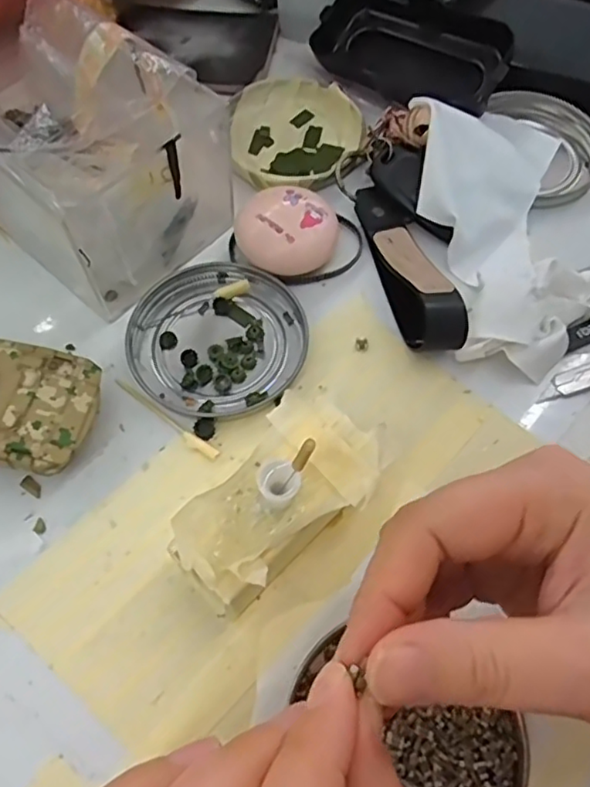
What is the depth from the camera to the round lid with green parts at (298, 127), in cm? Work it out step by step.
Opposite edges: (230, 133), (365, 133)
True size across the view ~ 7.4 cm
Size in pixels = 365 - 230 = 135 px
Focal length ~ 620 px
Distance = focal length * true size / size in pixels = 620 * 7.4 / 135 = 34.0 cm
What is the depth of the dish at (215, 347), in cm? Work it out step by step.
Opposite edges: (125, 343), (308, 343)
True size across the view ~ 8.4 cm
Size in pixels = 308 - 125 = 183 px
Distance = focal length * true size / size in pixels = 620 * 8.4 / 183 = 28.5 cm
